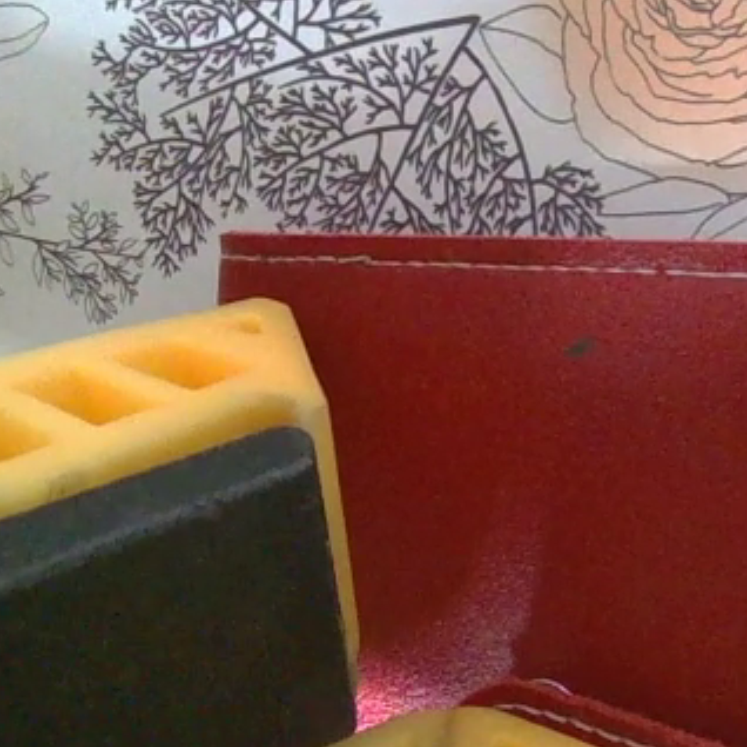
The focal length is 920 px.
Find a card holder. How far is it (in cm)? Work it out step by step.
Location: (590, 428)
Edge pixels: (538, 708), (548, 241)
Size in pixels = √((548 - 538)² + (708 - 241)²) = 467 px
True size ≈ 4.7 cm
Depth = focal length · true size / size in pixels = 920 · 4.7 / 467 = 9.3 cm
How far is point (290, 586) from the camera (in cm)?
7.4
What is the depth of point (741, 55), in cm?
9.6
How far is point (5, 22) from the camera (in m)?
0.14
